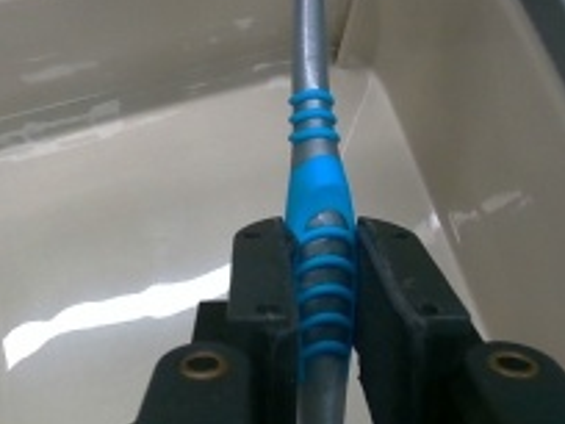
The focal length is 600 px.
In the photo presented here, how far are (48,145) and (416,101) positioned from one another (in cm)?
12.3

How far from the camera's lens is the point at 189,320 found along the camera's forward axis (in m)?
0.183

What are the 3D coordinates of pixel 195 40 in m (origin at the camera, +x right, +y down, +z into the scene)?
(-0.029, -0.057, 0.198)

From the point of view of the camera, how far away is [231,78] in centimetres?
21.2

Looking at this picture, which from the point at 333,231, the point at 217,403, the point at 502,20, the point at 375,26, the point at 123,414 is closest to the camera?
the point at 217,403

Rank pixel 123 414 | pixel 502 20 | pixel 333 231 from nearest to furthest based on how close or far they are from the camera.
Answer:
1. pixel 333 231
2. pixel 502 20
3. pixel 123 414

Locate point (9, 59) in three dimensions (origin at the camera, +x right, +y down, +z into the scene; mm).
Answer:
(-84, -47, 182)

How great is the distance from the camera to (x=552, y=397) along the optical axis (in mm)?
62

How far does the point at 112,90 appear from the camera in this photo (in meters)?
0.206

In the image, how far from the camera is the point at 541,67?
134 millimetres

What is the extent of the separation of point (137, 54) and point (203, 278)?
7.6 cm

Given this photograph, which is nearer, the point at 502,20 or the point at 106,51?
the point at 502,20

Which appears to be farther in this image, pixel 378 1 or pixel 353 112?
pixel 353 112

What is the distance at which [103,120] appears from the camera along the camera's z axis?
0.205 metres

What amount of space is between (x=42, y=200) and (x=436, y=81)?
0.129m

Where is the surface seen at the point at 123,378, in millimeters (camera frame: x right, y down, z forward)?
(-48, 50, 176)

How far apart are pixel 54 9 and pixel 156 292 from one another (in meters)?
0.089

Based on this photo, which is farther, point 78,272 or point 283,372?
point 78,272

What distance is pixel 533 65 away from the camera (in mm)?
136

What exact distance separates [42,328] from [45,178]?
0.050 meters

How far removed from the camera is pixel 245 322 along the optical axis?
0.247 ft

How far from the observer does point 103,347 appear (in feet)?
0.588
